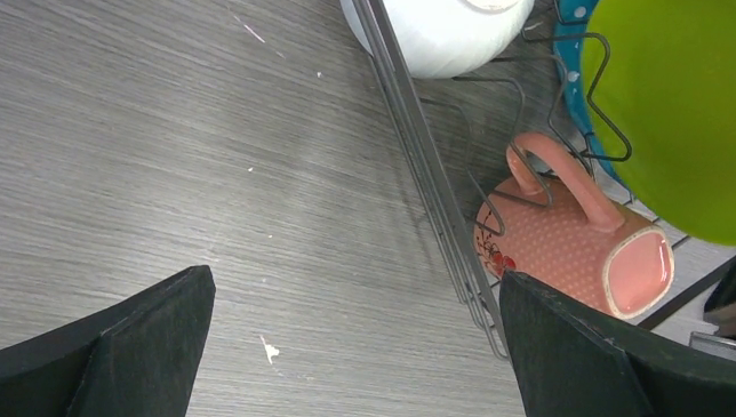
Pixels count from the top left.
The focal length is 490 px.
Need the closer of the white bowl at [439, 10] and the surface at [238, 247] to the camera. Use a full sentence. -> Between the white bowl at [439, 10] and the surface at [238, 247], the one more in the foreground is the white bowl at [439, 10].
Find the depth of the pinkish-tan mug at [575, 250]. Use a full sentence. -> From the viewpoint of this photo, the pinkish-tan mug at [575, 250] is 27.2 cm away.
I wonder if the surface at [465, 406] is further away from the camera than the surface at [719, 153]. Yes or no? -> Yes
